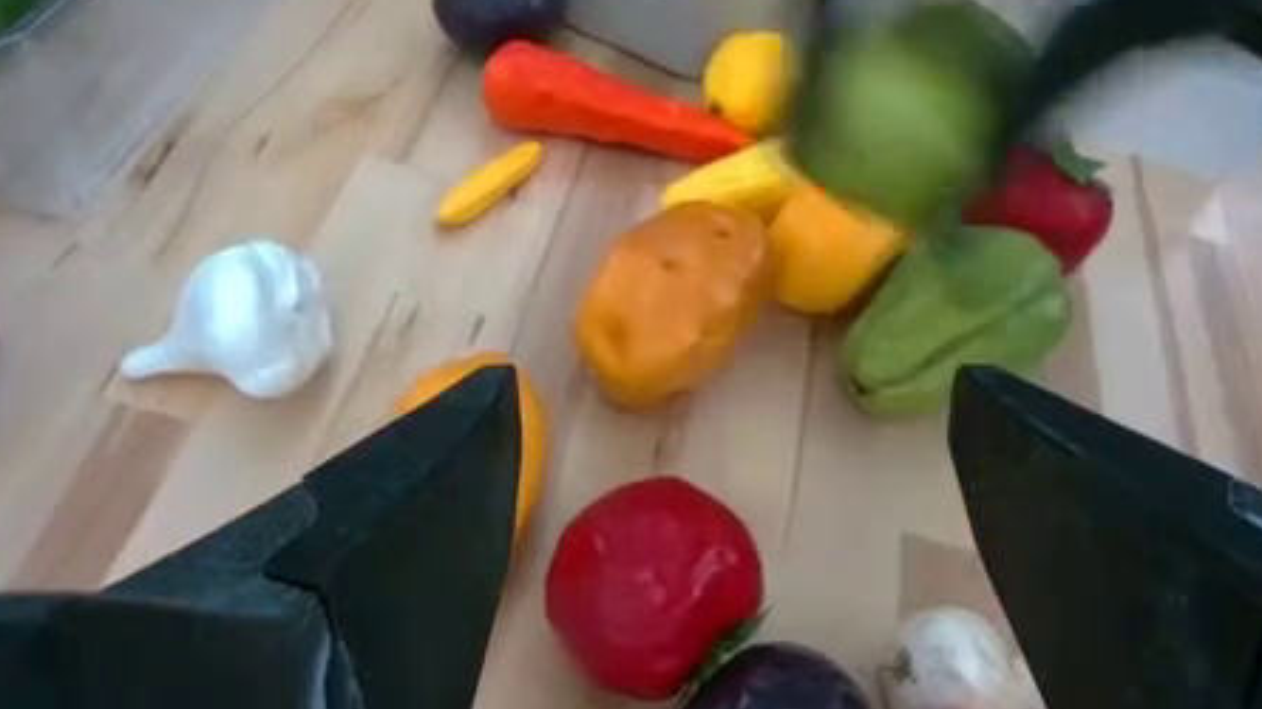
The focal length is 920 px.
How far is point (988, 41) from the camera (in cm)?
20.6
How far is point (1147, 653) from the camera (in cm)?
7.1
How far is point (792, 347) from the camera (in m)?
0.398
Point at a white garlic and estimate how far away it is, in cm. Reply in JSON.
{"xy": [250, 333], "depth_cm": 30.9}
